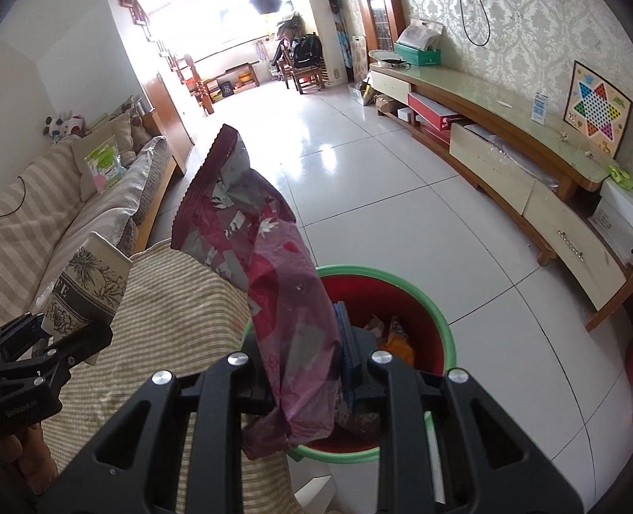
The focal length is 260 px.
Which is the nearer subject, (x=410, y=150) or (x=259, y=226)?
(x=259, y=226)

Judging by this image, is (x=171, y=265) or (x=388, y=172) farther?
(x=388, y=172)

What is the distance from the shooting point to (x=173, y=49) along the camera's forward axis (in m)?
2.00

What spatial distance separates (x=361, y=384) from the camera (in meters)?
0.07

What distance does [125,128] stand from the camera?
1099 millimetres

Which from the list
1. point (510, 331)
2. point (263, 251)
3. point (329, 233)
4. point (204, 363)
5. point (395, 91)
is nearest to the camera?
point (263, 251)

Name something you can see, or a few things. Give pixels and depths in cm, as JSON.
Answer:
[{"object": "crinkled magenta foil snack bag", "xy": [271, 276], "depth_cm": 8.4}]

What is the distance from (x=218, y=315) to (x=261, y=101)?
3.08 meters

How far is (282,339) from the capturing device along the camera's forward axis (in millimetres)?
81

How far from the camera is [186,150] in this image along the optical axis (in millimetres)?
1935

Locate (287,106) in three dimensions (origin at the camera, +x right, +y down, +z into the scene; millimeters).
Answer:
(-283, -1495, 2212)

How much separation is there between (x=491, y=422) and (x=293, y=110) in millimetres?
2491

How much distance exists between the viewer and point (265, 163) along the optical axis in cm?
148.9

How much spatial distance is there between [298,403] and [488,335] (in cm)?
75.8

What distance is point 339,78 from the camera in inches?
94.02

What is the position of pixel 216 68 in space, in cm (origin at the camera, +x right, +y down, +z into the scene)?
(-166.6, -313.3, 313.3)

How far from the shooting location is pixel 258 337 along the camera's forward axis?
8.0 centimetres

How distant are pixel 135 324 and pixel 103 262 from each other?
0.28 meters
